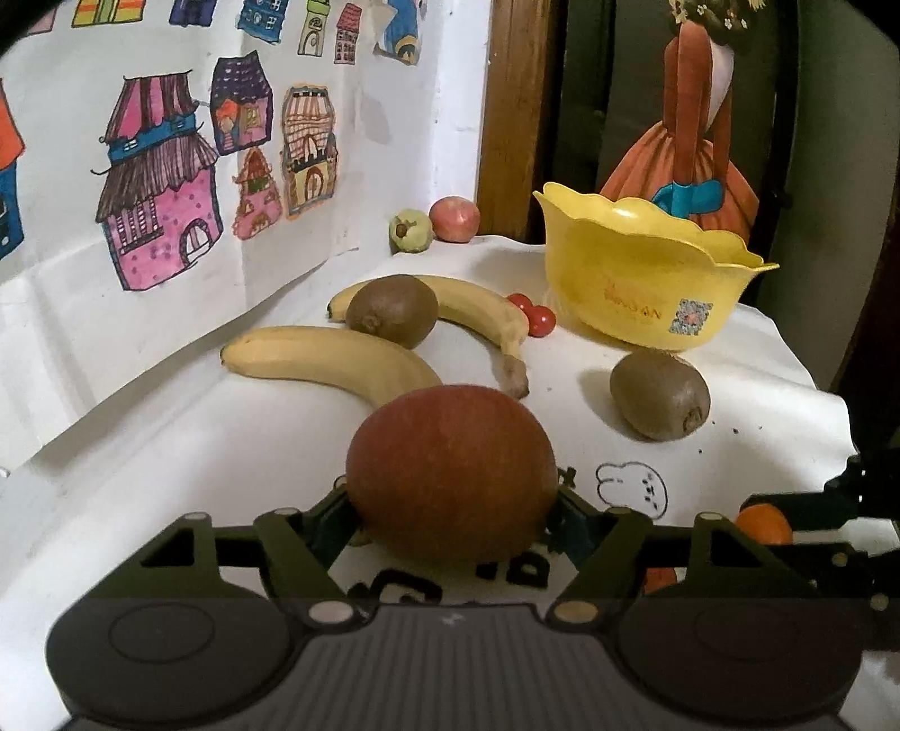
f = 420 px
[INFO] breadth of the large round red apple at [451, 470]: 2.6 in.
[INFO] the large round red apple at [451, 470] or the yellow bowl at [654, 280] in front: The large round red apple.
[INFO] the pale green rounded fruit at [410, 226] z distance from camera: 17.7 in.
